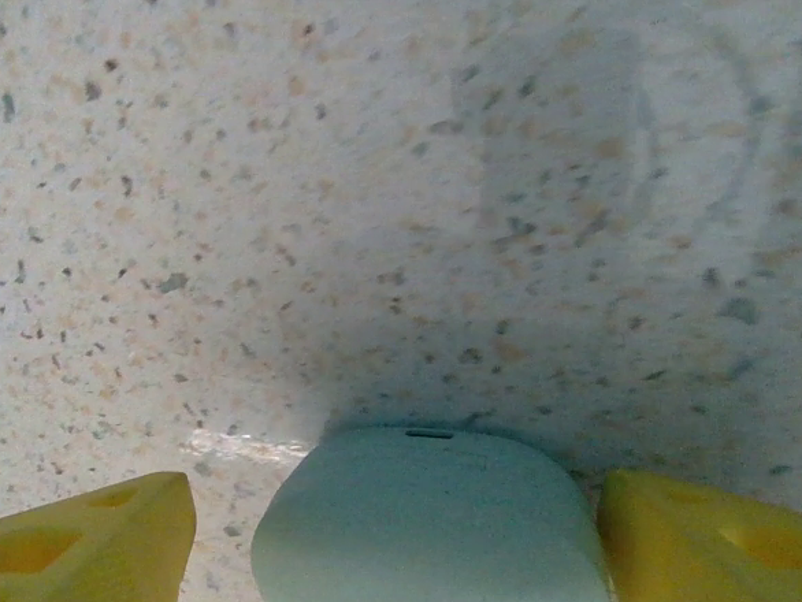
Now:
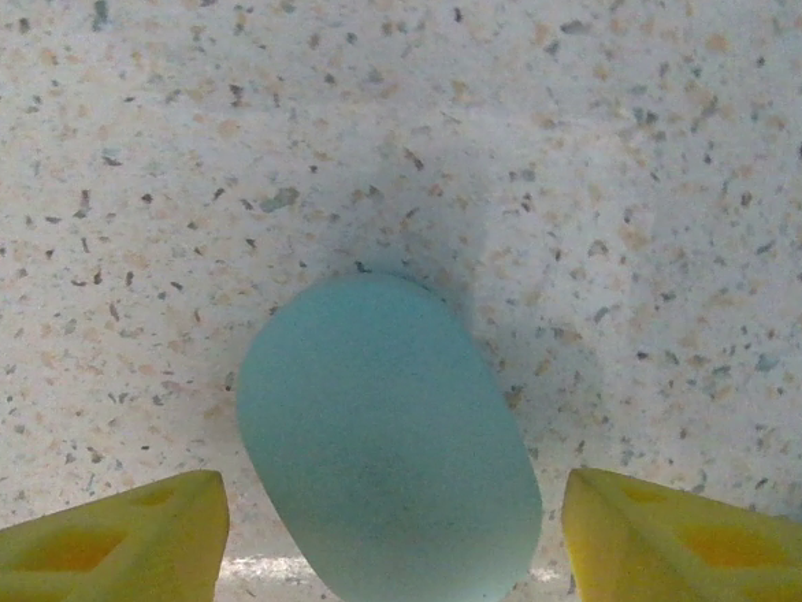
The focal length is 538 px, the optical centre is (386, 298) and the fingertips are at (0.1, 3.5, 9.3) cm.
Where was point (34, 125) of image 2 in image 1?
out of view
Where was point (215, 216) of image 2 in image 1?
[122, 292]
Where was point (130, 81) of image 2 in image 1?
[40, 169]
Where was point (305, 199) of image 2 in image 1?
[193, 284]
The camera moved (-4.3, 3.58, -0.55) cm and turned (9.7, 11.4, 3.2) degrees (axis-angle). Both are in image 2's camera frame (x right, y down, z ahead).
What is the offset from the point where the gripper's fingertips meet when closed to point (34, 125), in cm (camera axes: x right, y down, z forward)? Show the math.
Same point in image 1: out of view, so can't triangulate
Depth by eye ≈ 10.1 cm
Right of the camera = (x - centre x) · depth / focal length = (34 - 386) · 10.1 / 538 = -6.6 cm
Down from the camera = (y - centre y) · depth / focal length = (125 - 298) · 10.1 / 538 = -3.2 cm
Offset = (right, down, depth) - fingertips = (-6.6, -3.2, 10.1) - (0.1, 3.5, 9.3) = (-6.7, -6.7, 0.8) cm
Between the fingers? no
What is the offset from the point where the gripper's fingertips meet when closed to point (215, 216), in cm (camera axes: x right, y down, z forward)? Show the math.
Same point in image 1: (122, 292)
Lens distortion: small
With the camera's turn undone = (122, 292) rotated by (-9.7, -11.4, -3.2) degrees = (-31, 410)
Parallax in x = -31 - 215 = -246 px
Pixels from centre = -31 - 386 = -417 px
Depth = (focal length · move right - pixels from centre · move ahead) / parallax = (538 · (-4.3) - (-417) · (-0.55)) / (-246) = (-2313.4 - 229.35) / (-246) = -2542.75 / (-246) = 10.3 cm
Right of the camera = (x - centre x) · depth / focal length = (215 - 386) · 10.3 / 538 = -3.3 cm
Down from the camera = (y - centre y) · depth / focal length = (216 - 298) · 10.3 / 538 = -1.6 cm
Offset = (right, down, depth) - fingertips = (-3.3, -1.6, 10.3) - (0.1, 3.5, 9.3) = (-3.4, -5.1, 1.0) cm
Between the fingers? no
